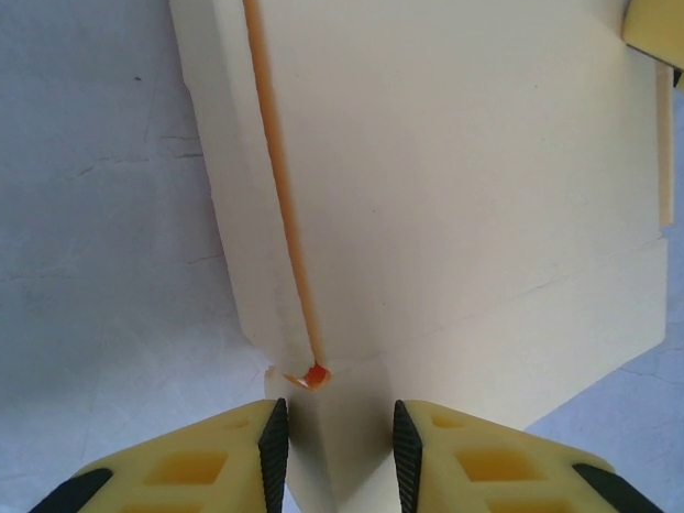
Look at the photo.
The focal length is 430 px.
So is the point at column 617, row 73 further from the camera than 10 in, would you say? no
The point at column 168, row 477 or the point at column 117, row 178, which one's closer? The point at column 168, row 477 is nearer the lens.
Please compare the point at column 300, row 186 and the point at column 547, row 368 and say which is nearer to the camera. The closer one is the point at column 300, row 186.
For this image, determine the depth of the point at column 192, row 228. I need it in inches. It's roughly 4.4 in from the lens.
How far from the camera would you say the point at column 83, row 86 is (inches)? I'd estimate 3.9 in.
